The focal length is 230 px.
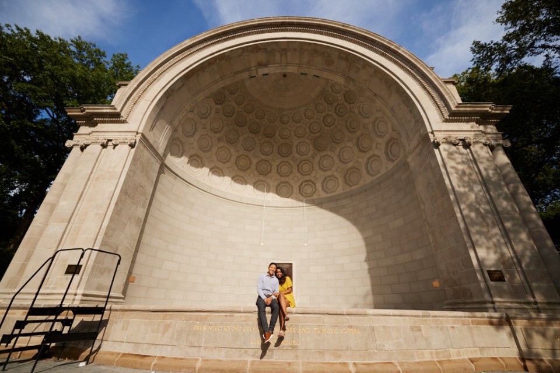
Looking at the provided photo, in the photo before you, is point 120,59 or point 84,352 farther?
point 120,59

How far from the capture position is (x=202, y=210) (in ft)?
42.4

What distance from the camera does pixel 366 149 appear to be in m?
13.4

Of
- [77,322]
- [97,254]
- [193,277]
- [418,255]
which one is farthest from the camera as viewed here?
[193,277]

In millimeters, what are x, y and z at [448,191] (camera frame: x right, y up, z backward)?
(5963, -175, -8195)

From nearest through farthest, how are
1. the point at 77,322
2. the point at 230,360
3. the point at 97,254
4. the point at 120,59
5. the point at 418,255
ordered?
the point at 230,360 → the point at 77,322 → the point at 97,254 → the point at 418,255 → the point at 120,59

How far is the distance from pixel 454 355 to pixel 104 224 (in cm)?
1052

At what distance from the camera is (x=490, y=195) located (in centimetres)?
799

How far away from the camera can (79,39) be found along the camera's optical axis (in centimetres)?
1623

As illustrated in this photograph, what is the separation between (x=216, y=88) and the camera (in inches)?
492

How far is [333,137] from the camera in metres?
14.7

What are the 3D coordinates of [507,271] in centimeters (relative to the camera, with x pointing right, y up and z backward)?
(673, -252, -688)

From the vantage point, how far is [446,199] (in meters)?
8.30

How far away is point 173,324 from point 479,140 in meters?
11.9

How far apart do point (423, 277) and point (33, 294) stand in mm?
13182

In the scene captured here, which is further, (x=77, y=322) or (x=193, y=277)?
(x=193, y=277)

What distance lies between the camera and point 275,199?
15117mm

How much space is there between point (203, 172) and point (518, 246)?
45.2 feet

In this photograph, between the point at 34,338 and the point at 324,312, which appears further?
the point at 34,338

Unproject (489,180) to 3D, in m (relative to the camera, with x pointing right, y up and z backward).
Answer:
(7.43, 0.22, -8.22)

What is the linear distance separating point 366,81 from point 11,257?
21727mm

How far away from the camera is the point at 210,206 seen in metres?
13.3

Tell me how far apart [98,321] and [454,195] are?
11474 mm
